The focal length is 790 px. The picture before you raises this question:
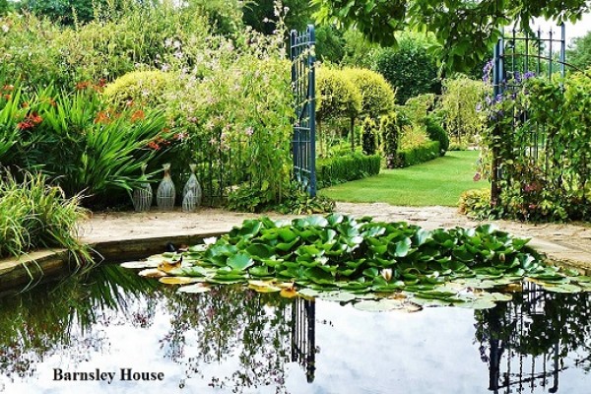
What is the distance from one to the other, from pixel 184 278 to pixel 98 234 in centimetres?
139

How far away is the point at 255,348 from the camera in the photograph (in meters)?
3.35

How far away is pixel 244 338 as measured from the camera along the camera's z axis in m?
3.48

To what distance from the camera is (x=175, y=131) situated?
7.42 metres

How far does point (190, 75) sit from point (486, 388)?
5458mm

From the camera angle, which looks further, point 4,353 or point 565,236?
point 565,236

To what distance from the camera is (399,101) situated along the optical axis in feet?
70.1

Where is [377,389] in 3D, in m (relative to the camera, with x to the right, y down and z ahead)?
(0.29, 0.68, 2.79)

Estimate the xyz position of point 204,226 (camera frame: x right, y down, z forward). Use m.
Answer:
(-0.72, 0.23, 6.22)

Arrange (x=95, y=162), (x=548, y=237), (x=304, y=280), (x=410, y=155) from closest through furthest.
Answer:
(x=304, y=280)
(x=548, y=237)
(x=95, y=162)
(x=410, y=155)

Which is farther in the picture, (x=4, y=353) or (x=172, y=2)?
(x=172, y=2)

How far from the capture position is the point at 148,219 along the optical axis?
22.2 ft

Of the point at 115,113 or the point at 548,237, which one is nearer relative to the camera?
the point at 548,237

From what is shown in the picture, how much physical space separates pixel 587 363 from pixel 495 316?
0.64 meters

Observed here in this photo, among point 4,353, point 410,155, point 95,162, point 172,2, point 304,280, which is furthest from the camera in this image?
point 172,2

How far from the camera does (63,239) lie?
16.0 ft

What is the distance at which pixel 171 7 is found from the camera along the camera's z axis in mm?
15891

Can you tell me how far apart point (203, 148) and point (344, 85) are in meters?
4.19

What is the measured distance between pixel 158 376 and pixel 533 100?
457 centimetres

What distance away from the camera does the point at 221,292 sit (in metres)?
4.21

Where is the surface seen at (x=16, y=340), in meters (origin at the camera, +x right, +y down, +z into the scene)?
(-1.23, 0.63, 3.47)

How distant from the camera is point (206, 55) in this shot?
7.50 m

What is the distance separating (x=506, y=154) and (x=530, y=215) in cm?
56
